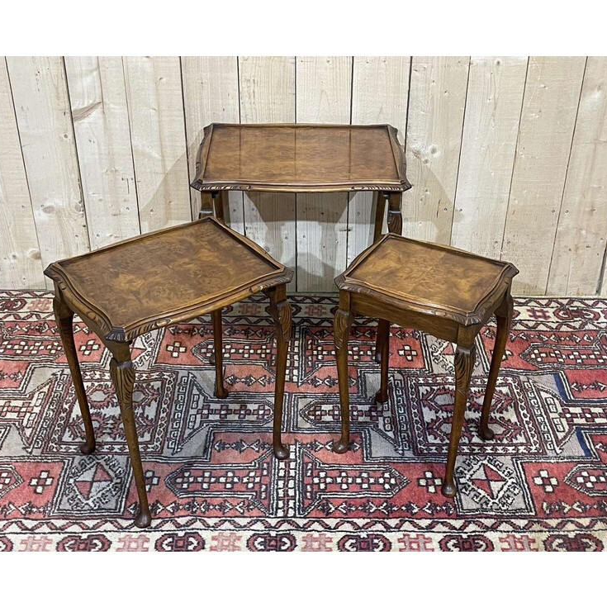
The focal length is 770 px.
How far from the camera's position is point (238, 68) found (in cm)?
287

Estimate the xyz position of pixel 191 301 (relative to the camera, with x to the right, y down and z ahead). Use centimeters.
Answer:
(-30, 0, 207)

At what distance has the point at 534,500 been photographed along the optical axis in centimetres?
237

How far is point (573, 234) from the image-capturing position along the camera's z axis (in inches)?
126

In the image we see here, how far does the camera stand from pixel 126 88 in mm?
2906

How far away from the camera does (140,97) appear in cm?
292

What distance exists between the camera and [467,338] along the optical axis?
210 centimetres

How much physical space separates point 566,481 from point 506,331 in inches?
20.5

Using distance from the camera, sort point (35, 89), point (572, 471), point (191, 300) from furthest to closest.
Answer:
point (35, 89)
point (572, 471)
point (191, 300)

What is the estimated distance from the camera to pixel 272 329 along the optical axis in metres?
3.12

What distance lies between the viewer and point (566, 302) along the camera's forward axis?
10.8 feet

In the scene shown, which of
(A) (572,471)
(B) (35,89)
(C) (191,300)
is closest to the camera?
(C) (191,300)

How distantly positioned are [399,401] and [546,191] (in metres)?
1.08

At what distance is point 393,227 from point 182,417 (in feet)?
3.22

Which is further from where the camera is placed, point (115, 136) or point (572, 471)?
point (115, 136)

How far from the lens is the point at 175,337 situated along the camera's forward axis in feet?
10.1

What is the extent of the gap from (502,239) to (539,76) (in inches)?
26.5

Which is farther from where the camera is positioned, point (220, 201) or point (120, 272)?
point (220, 201)

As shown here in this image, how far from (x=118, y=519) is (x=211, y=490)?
292 mm

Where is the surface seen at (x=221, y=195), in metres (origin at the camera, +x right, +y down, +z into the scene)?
(-0.29, -0.39, 2.76)

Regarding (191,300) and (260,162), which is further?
(260,162)

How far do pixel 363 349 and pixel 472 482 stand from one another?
751 mm

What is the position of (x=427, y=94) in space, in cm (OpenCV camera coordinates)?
(47, -79, 291)
